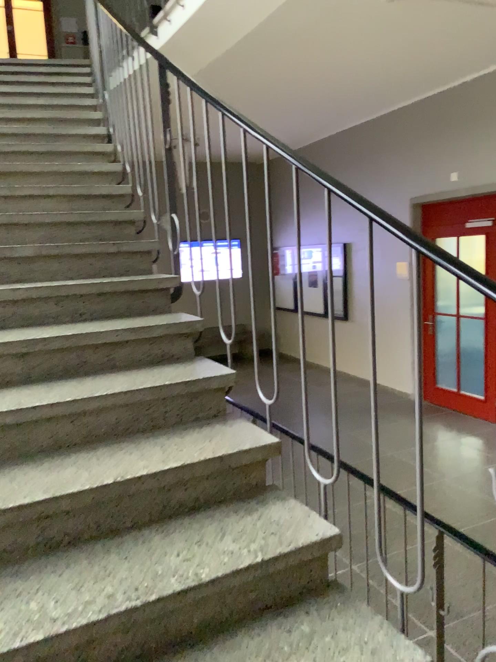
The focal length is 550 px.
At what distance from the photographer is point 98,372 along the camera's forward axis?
6.53 ft

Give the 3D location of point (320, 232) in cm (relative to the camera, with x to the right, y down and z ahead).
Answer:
(19, -23, 138)

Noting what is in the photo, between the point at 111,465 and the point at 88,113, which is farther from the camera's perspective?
the point at 88,113

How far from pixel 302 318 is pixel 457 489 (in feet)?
10.9

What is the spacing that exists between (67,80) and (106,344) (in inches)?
148

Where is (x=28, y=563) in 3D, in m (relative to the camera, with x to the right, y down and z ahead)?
(-0.53, 0.58, 1.34)

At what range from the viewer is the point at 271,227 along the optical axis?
1.65 meters

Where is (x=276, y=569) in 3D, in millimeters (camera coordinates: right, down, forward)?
(73, 609, 1362)

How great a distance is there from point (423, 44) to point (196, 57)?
1803 millimetres

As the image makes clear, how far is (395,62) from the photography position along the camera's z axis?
4.61 meters

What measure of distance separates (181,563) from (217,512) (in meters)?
0.26

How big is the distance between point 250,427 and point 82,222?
5.11ft

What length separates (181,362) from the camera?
2.08 metres

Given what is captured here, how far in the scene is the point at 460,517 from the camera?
3.81 m

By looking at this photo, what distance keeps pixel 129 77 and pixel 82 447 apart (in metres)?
2.17

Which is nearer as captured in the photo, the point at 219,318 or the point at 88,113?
the point at 219,318

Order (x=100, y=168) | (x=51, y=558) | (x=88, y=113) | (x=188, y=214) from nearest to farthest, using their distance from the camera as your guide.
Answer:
(x=51, y=558)
(x=188, y=214)
(x=100, y=168)
(x=88, y=113)

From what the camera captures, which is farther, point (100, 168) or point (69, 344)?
point (100, 168)

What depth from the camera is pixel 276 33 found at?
13.4 feet

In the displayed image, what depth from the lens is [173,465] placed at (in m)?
1.50

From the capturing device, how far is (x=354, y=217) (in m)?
1.31

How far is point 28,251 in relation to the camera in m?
2.42

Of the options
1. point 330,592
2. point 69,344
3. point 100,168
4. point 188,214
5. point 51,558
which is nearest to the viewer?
point 51,558
